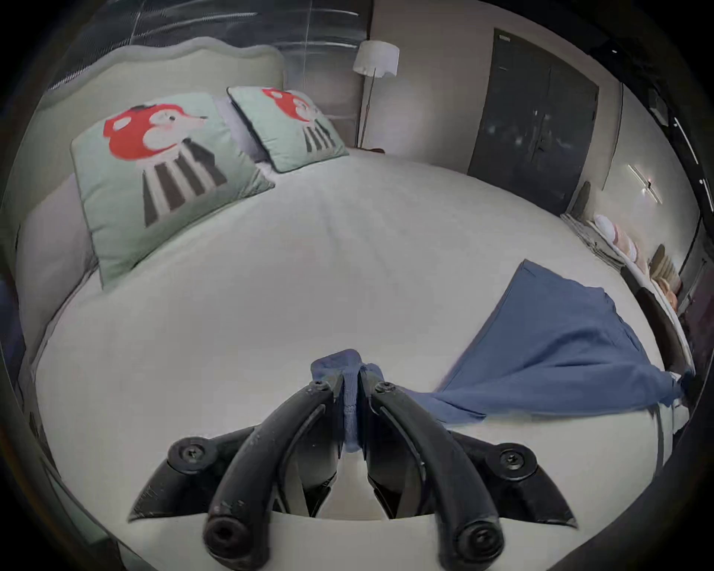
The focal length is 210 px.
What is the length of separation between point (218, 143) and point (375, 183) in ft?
1.289

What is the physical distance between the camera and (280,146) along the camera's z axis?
531 mm

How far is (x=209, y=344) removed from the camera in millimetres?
160

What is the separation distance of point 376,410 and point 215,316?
18.8 cm

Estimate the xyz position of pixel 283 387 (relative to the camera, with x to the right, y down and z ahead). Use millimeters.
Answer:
(-58, 80, 146)

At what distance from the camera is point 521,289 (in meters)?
0.253

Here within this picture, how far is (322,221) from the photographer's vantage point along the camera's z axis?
334 mm

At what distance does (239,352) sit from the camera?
161 mm

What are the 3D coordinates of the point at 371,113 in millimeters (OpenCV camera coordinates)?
(161, -1984, 1923)

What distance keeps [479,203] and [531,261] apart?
27.9 centimetres

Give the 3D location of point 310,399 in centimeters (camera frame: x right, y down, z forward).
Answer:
(-1.9, 4.6, 7.5)

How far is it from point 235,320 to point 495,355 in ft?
0.860

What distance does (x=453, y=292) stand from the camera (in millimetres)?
241

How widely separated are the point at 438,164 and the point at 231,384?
8.778ft

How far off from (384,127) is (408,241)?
2.447 metres

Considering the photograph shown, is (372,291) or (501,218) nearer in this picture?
(372,291)

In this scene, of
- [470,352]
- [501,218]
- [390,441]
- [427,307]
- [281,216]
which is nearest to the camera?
[390,441]

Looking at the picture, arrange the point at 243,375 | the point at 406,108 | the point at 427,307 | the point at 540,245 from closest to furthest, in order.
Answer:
the point at 243,375
the point at 427,307
the point at 540,245
the point at 406,108

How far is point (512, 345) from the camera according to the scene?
0.184 meters

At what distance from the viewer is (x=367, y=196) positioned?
17.15 inches

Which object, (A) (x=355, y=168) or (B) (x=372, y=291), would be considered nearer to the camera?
(B) (x=372, y=291)

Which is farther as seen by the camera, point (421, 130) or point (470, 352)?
point (421, 130)

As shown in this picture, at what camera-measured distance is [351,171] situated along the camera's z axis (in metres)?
0.593
